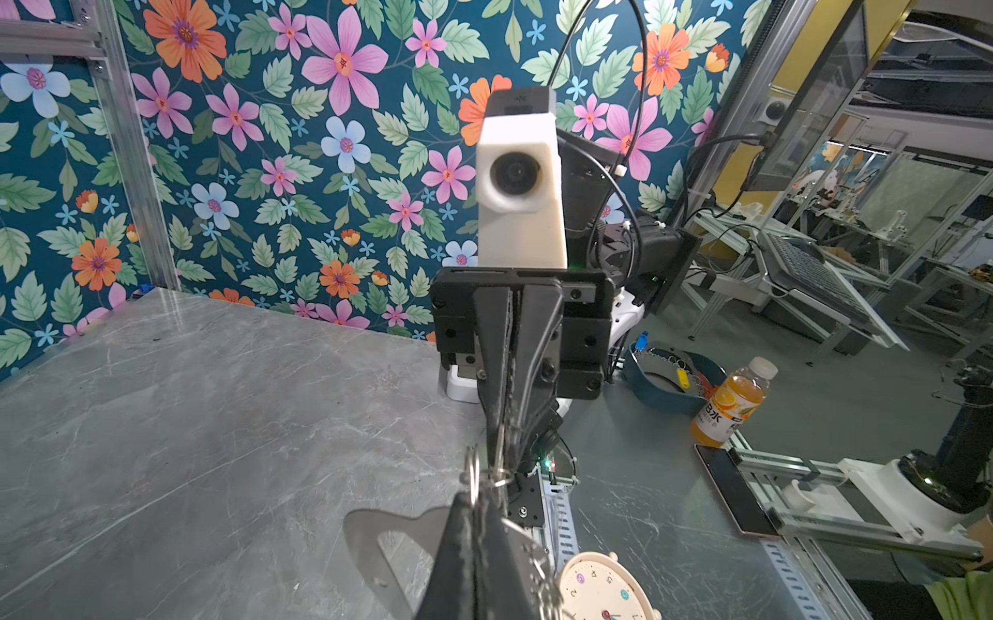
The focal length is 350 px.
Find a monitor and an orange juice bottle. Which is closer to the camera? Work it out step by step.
Monitor: pixel (839, 70), depth ≈ 47.5 cm
Orange juice bottle: pixel (742, 390), depth ≈ 65.0 cm
Compare the depths: 47.5 < 65.0
Closer: monitor
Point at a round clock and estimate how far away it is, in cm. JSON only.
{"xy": [601, 590], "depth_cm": 43.7}
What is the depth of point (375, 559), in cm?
43.2
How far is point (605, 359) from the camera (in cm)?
19.9
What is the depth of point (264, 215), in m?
0.702
